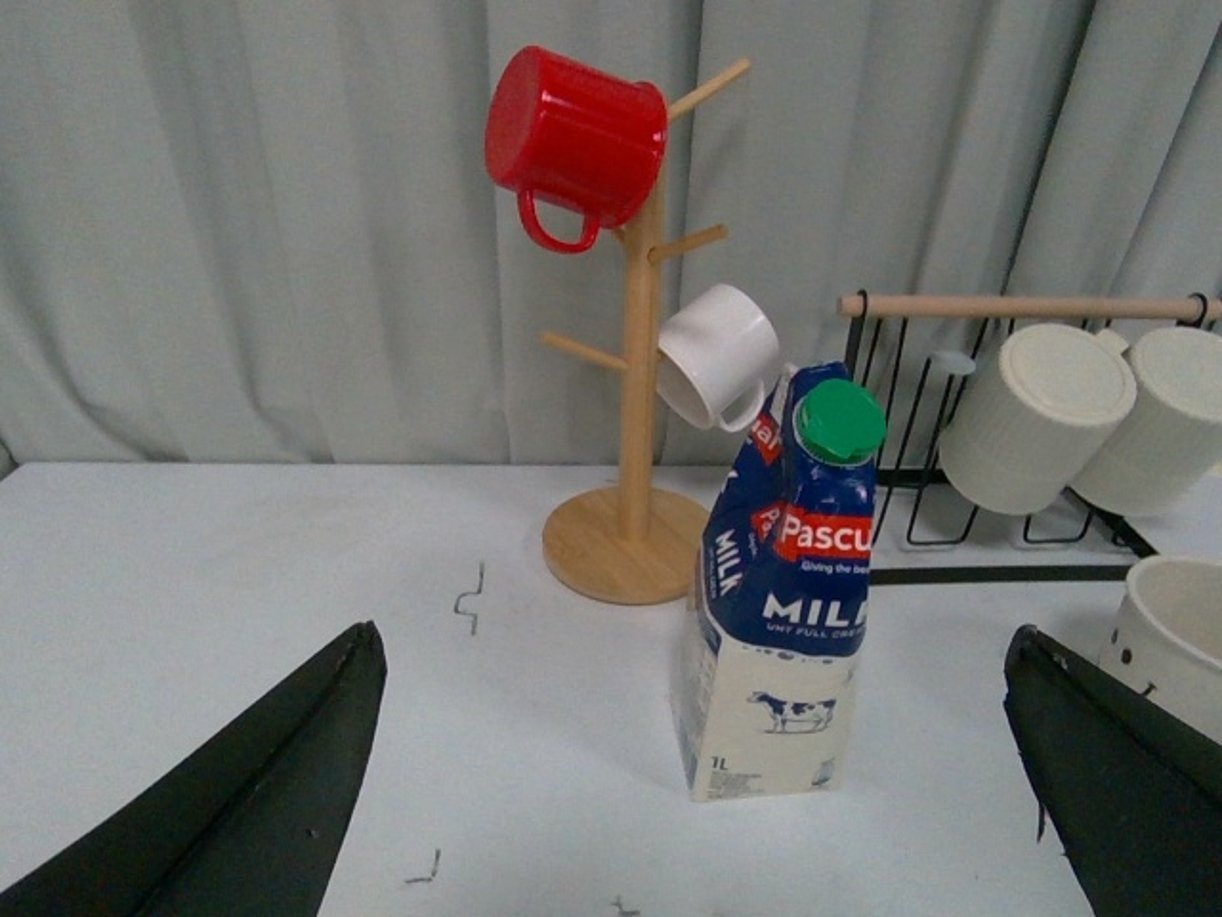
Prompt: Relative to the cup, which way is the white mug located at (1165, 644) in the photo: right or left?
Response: right

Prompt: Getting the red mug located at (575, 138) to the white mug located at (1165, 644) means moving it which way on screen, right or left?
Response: right

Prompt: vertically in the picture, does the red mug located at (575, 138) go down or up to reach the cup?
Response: down

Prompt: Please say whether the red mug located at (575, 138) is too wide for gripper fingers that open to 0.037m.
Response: yes

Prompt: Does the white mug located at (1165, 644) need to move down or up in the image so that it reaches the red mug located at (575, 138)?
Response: up

